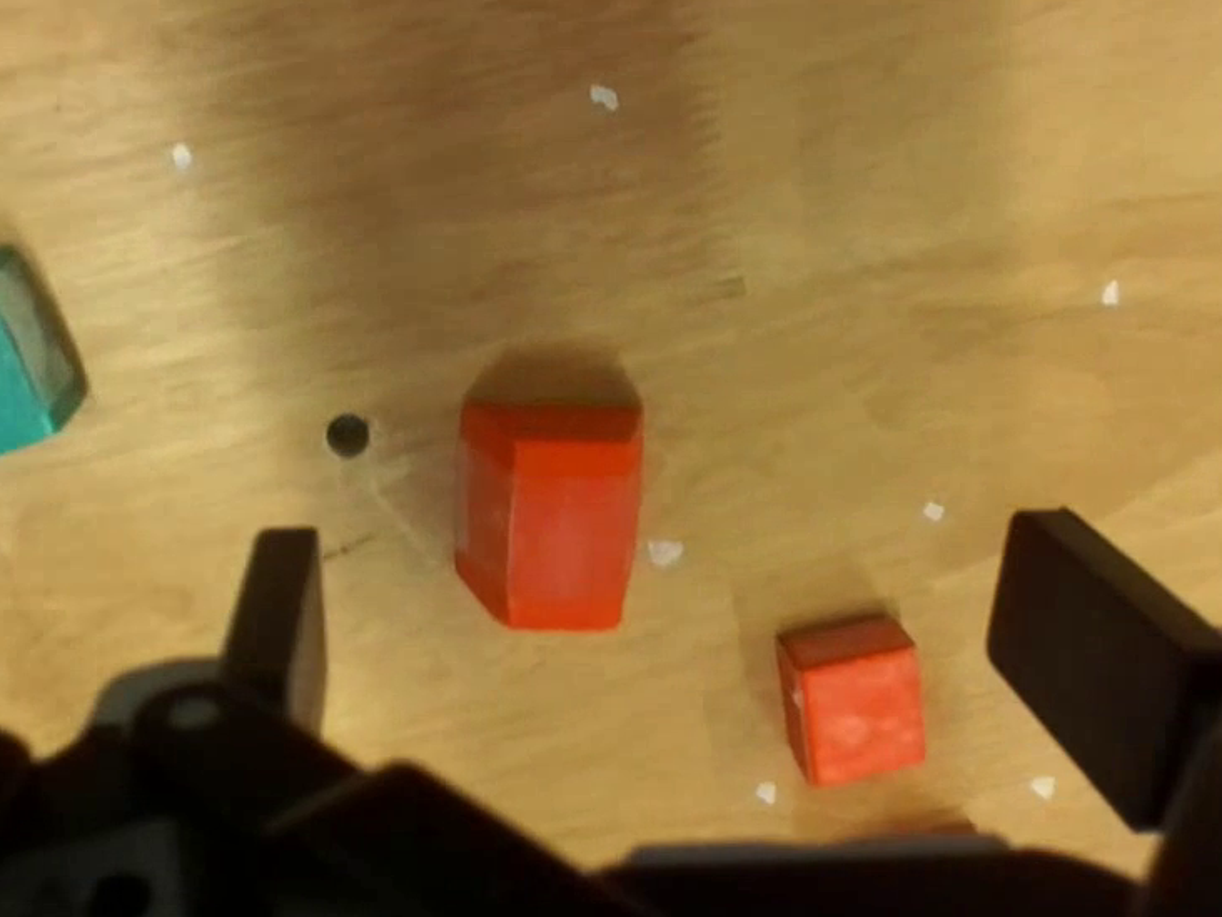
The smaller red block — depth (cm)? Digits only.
27.9
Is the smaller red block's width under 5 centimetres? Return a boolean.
true
